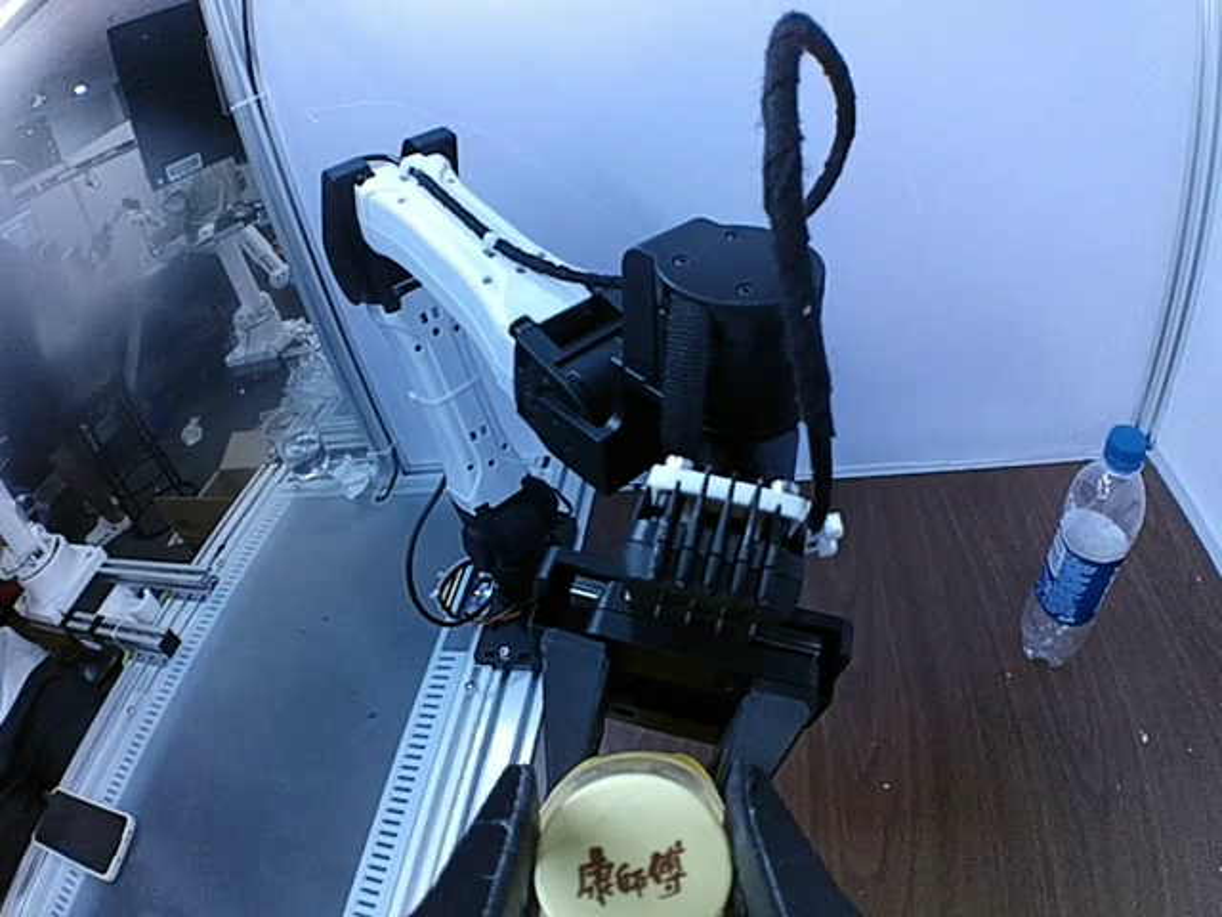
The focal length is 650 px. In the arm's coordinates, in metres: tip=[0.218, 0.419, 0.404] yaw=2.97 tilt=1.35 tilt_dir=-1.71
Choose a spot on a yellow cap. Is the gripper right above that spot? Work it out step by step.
Yellow cap: at (634, 841)
Going straight down, the gripper lands at: (631, 802)
Gap right in the image ~ 0.002 m
Gap up in the image ~ -0.010 m
Image right, in the arm's axes = (cos(yaw), sin(yaw)) = (cos(2.97), sin(2.97)) = (-0.985, 0.171)
Image up, in the arm's axes = (-sin(yaw), cos(yaw)) = (-0.171, -0.985)
Move = gap right * image right + gap up * image up = 0.002 * (-0.985, 0.171) + (-0.010) * (-0.171, -0.985) = (0.000, 0.010) m
Target = tip + move = (0.218, 0.419) + (0.000, 0.010) = (0.218, 0.429) m
Length of the move = sqrt(0.000**2 + 0.010**2) = 0.010 m
Lined up (within 0.02 m)? 0.010 < 0.02, so yes
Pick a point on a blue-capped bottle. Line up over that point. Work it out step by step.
Blue-capped bottle: at (1104, 501)
Going straight down, the gripper lands at: (631, 802)
Gap right in the image ~ 0.305 m
Gap up in the image ~ 0.229 m
Image right, in the arm's axes = (cos(yaw), sin(yaw)) = (cos(2.97), sin(2.97)) = (-0.985, 0.171)
Image up, in the arm's axes = (-sin(yaw), cos(yaw)) = (-0.171, -0.985)
Move = gap right * image right + gap up * image up = 0.305 * (-0.985, 0.171) + 0.229 * (-0.171, -0.985) = (-0.340, -0.173) m
Target = tip + move = (0.218, 0.419) + (-0.340, -0.173) = (-0.122, 0.246) m
Length of the move = sqrt((-0.340)**2 + (-0.173)**2) = 0.381 m
Lined up before the move (within 0.02 m)? 0.381 >= 0.02, so no
